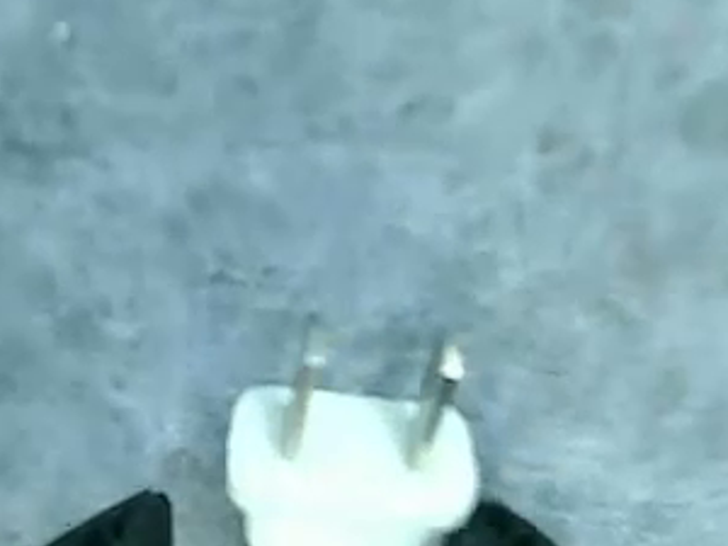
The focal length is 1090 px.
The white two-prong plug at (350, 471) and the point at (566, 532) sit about 3 centimeters from each other.
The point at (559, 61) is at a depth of 9 centimeters.
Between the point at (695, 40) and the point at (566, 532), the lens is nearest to the point at (695, 40).
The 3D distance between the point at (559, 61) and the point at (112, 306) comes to 5 centimeters.
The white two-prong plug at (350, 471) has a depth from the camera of 10 centimeters.
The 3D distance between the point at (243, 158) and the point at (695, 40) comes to 4 centimeters.
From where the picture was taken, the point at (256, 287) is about 10 centimeters away.
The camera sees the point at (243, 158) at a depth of 9 centimeters.
